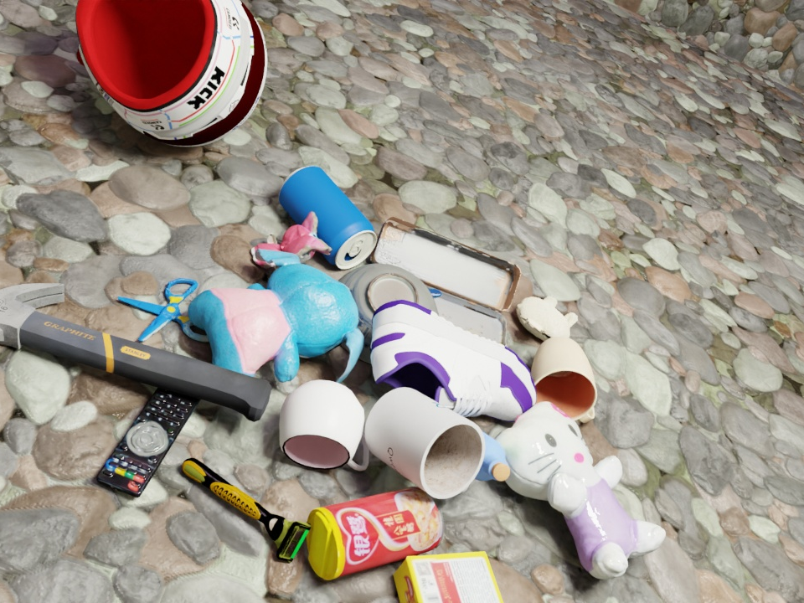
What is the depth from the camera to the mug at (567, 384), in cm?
102.1
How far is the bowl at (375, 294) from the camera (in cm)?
97.4
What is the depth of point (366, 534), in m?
0.723
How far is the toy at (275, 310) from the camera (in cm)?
90.2
